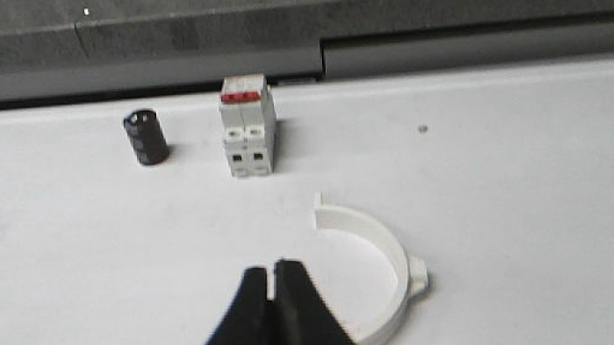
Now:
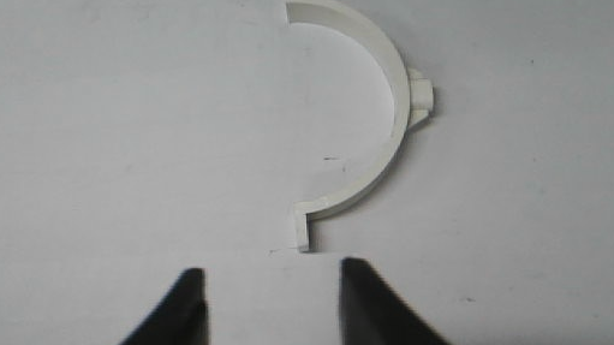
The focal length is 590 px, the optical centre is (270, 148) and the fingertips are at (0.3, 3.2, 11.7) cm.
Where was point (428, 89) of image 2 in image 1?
[423, 267]
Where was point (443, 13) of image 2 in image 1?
[435, 223]
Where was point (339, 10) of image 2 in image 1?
[354, 214]
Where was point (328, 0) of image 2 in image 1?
[346, 208]
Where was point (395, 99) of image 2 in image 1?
[398, 276]
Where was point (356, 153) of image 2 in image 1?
[367, 317]
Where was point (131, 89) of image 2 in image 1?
[193, 273]
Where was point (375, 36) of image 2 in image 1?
[381, 231]
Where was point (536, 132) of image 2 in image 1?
[515, 306]
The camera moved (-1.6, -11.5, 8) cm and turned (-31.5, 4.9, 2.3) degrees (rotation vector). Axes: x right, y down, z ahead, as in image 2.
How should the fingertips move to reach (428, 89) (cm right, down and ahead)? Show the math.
In image 1: (423, 267)
Lens distortion: small
With the camera's turn undone = (423, 267) rotated by (31.5, -4.9, -2.3) degrees = (373, -73)
Shift in y = -73 - 89 = -162 px
Pixels from centre = -73 - 148 = -221 px
Depth = (focal length × move down - pixels from centre × move ahead) / shift = (590 × (-11.5) - (-221) × 8) / (-162) = (-6785 - (-1768)) / (-162) = -5017 / (-162) = 31.0 cm
Right of the camera = (x - centre x) × depth / focal length = (428 - 270) × 31.0 / 590 = 8.3 cm
Down from the camera = (y - centre y) × depth / focal length = (89 - 148) × 31.0 / 590 = -3.1 cm
Offset = (right, down, depth) - fingertips = (8.3, -3.1, 31.0) - (0.3, 3.2, 11.7) = (8.0, -6.3, 19.3) cm
If I closed now, would that point be between the fingertips? no
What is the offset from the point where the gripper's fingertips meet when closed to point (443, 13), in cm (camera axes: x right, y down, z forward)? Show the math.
In image 1: (435, 223)
Lens distortion: small
With the camera's turn undone = (435, 223) rotated by (31.5, -4.9, -2.3) degrees = (389, -122)
Shift in y = -122 - 13 = -135 px
Pixels from centre = -122 - 148 = -270 px
Depth = (focal length × move down - pixels from centre × move ahead) / shift = (590 × (-11.5) - (-270) × 8) / (-135) = (-6785 - (-2160)) / (-135) = -4625 / (-135) = 34.3 cm
Right of the camera = (x - centre x) × depth / focal length = (443 - 270) × 34.3 / 590 = 10.1 cm
Down from the camera = (y - centre y) × depth / focal length = (13 - 148) × 34.3 / 590 = -7.8 cm
Offset = (right, down, depth) - fingertips = (10.1, -7.8, 34.3) - (0.3, 3.2, 11.7) = (9.8, -11.0, 22.6) cm
If I closed now, would that point be between the fingertips? no
